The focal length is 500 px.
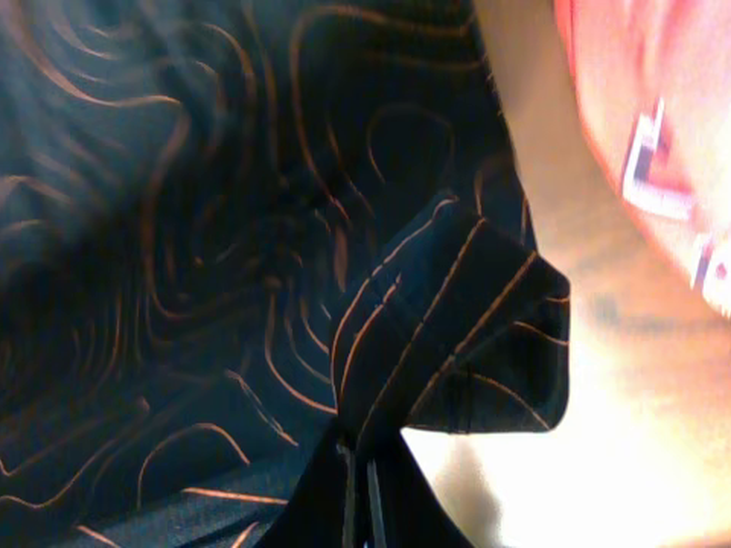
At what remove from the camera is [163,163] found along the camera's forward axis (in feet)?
0.816

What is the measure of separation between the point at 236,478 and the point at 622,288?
0.238 meters

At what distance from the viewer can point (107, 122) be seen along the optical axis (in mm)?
243

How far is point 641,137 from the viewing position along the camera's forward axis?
8.53 inches

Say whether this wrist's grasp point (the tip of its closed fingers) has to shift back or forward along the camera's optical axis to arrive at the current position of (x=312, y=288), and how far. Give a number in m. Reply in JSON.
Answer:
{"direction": "forward", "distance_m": 0.169}

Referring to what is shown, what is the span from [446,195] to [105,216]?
18.0 cm

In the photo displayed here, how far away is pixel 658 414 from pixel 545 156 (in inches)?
6.53

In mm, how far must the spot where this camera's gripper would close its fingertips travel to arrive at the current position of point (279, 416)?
198

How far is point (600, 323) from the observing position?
0.264 metres

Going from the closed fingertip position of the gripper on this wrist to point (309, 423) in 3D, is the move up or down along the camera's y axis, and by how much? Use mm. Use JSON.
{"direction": "down", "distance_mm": 51}

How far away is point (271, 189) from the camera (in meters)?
0.252

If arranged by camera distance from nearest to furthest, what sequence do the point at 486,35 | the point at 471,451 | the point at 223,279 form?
the point at 486,35 → the point at 223,279 → the point at 471,451

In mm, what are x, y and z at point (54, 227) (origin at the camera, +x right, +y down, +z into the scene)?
(-169, -25, 264)

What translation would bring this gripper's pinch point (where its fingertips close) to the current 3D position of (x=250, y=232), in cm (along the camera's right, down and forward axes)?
(-5.9, -5.6, 16.5)

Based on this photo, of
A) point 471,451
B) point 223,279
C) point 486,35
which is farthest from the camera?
point 471,451

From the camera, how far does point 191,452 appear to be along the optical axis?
28.8cm

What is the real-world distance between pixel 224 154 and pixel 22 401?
0.200 meters

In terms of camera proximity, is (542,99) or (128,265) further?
(128,265)

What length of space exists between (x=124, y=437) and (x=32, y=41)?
8.59 inches

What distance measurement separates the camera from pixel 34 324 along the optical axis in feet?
0.929

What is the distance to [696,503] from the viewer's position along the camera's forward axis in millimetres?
303

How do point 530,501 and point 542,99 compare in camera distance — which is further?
point 530,501

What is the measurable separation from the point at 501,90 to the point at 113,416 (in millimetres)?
278

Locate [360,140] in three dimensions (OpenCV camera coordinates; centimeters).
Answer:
(-0.3, -6.5, 24.0)

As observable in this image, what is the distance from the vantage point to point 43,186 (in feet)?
0.841

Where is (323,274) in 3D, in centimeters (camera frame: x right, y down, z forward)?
(-2.2, 0.0, 26.2)

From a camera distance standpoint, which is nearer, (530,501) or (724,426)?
(724,426)
